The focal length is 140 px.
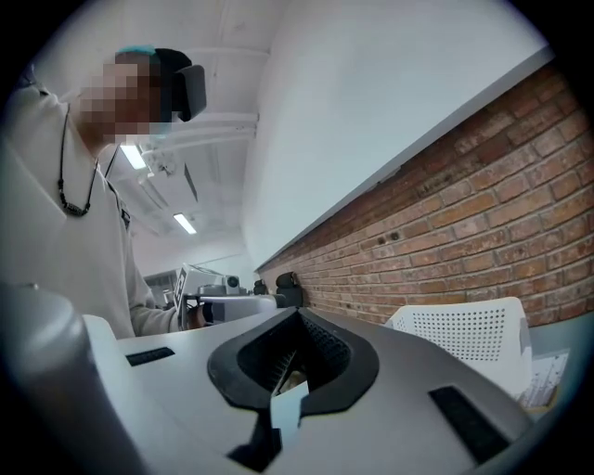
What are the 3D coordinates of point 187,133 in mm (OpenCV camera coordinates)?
(-1119, -1098, 1004)

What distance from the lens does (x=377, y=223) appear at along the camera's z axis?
57.5 cm

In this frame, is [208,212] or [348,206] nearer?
[348,206]

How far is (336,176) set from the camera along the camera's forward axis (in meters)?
0.550

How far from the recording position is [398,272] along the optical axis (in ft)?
1.711

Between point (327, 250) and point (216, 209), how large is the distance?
124.10 inches

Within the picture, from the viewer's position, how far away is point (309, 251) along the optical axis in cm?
118.1

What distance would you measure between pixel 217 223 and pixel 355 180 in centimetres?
413.9

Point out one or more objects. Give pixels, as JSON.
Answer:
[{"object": "basket", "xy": [464, 335]}, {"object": "brick wall", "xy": [483, 224]}]

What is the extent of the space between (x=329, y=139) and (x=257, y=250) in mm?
2336

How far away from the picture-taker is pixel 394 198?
1.564 ft

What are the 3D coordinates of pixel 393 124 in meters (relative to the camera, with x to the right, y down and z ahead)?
(0.277, -0.335, 0.290)

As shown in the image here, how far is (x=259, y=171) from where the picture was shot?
1474 millimetres

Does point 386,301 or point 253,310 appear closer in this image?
point 253,310

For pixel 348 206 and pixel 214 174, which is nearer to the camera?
pixel 348 206

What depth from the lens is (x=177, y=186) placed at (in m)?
1.648

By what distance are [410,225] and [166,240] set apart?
521.5 cm

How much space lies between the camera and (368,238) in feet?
2.100
